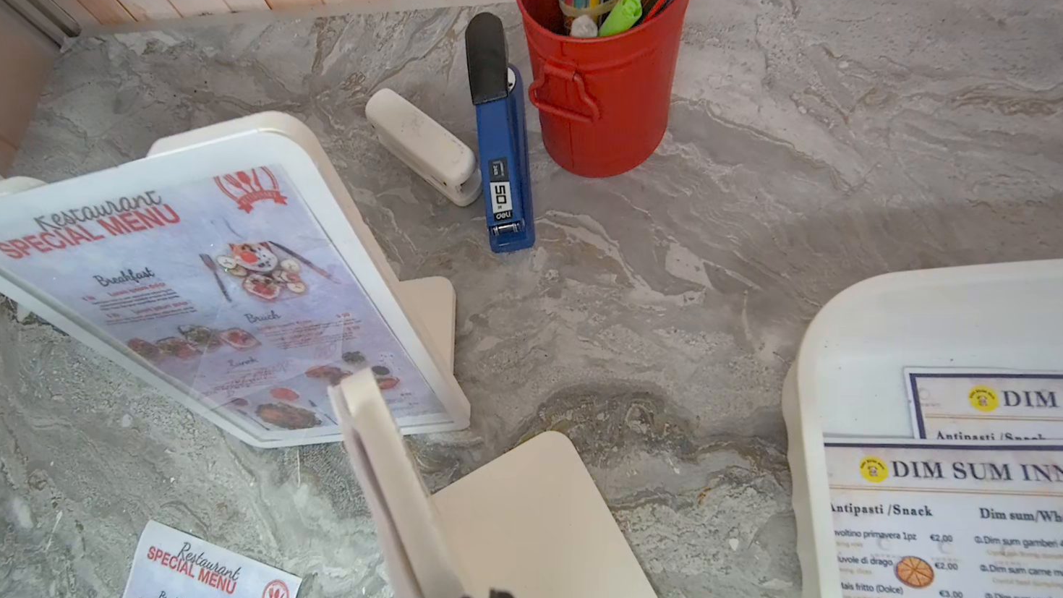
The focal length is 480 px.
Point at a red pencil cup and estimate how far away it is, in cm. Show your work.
Position in the image: (600, 84)
Opposite edges: (528, 46), (673, 72)
Apparent size = sqrt((673 - 528)^2 + (72 - 46)^2) = 147 px
Actual size ≈ 8.7 cm
Depth = focal length * actual size / apparent size = 480 * 8.7 / 147 = 28.4 cm
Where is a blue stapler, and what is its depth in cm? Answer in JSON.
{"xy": [494, 80], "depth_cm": 33.8}
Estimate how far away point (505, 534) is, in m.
0.306
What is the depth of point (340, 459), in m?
0.352
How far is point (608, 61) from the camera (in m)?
0.264
